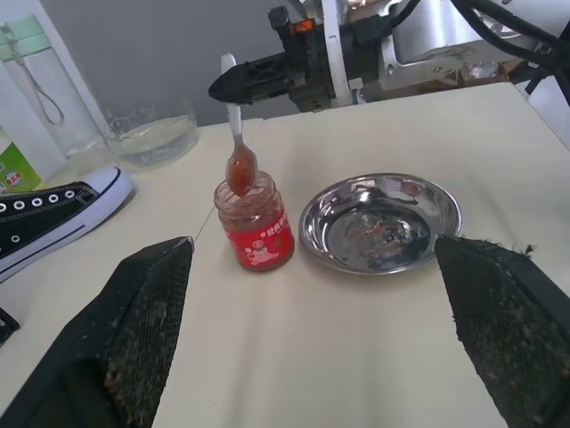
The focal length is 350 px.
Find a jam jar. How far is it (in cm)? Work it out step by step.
Position in the image: (254, 220)
Endpoints: (225, 232), (285, 213)
Span in pixels = sqrt((285 - 225)^2 + (232 - 213)^2) = 63 px
Physical span ≈ 5.4 cm
Distance = focal length * physical span / span in pixels = 350 * 5.4 / 63 = 30.0 cm
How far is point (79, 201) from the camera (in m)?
0.44
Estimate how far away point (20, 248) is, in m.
0.41
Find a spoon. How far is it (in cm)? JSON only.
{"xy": [240, 168], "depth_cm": 28.3}
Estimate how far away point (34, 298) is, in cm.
36.9
